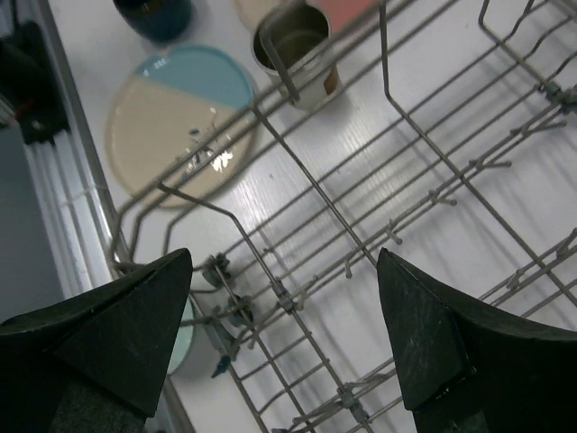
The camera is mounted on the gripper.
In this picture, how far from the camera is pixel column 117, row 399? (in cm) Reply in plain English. That's 8.9 cm.
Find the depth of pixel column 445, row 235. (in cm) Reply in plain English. I'd estimate 34.1 cm.
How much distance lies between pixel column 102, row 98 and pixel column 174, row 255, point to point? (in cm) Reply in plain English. Best guess: 45.4 cm.
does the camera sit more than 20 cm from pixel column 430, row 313 No.
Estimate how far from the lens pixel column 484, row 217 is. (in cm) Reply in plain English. Approximately 33.4 cm.
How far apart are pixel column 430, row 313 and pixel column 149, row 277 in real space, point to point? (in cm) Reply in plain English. approx 8.2 cm
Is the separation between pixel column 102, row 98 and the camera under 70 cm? Yes.
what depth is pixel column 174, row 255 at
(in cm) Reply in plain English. Maybe 13.2 cm.
